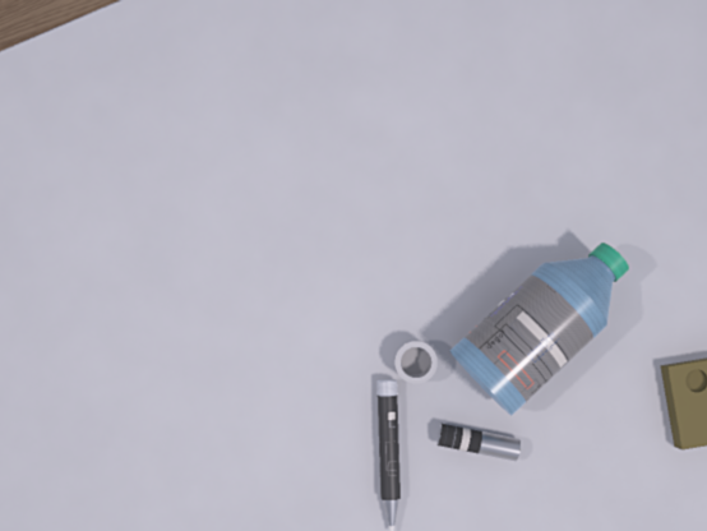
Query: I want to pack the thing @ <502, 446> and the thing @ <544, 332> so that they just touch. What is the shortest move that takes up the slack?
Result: Roughly 2.3 centimeters.
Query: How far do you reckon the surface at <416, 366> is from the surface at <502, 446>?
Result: Roughly 9.3 centimeters.
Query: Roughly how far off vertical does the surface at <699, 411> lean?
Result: Roughly 90 deg.
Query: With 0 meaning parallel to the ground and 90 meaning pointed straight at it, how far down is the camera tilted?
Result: Roughly 85 deg.
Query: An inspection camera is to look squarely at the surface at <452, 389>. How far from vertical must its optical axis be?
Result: Roughly 0 deg.
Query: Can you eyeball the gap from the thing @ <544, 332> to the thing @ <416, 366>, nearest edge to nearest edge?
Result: Roughly 1.1 centimeters.
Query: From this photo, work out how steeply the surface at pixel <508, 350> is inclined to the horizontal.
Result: Roughly 14 deg.
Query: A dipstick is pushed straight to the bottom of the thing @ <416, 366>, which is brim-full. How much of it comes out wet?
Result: Roughly 2.2 centimeters.
